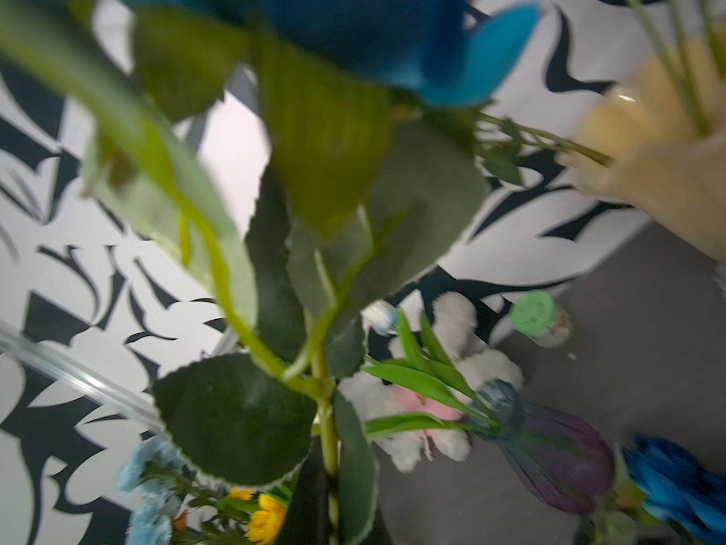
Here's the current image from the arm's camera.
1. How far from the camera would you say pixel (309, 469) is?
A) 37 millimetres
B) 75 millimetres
B) 75 millimetres
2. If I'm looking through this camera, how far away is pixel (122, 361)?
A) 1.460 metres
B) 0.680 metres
B) 0.680 metres
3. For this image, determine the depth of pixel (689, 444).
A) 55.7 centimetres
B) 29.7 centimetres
B) 29.7 centimetres
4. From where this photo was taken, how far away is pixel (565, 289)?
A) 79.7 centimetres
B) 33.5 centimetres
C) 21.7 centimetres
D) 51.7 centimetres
D) 51.7 centimetres
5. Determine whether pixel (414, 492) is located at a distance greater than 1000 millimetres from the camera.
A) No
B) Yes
A) No
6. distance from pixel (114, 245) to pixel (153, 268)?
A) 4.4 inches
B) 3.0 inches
B) 3.0 inches
